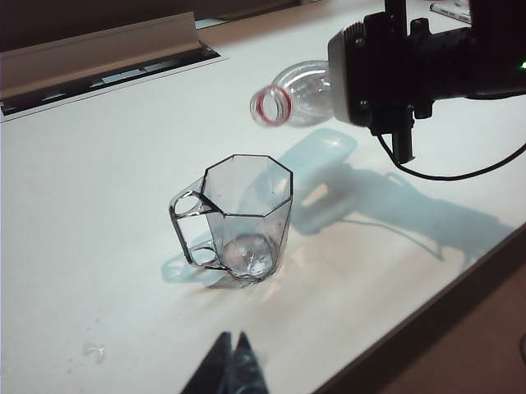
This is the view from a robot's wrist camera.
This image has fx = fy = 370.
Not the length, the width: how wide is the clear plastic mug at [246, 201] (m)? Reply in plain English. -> The physical width of the clear plastic mug at [246, 201] comes out to 0.103 m.
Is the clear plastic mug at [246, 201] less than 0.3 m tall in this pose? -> Yes.
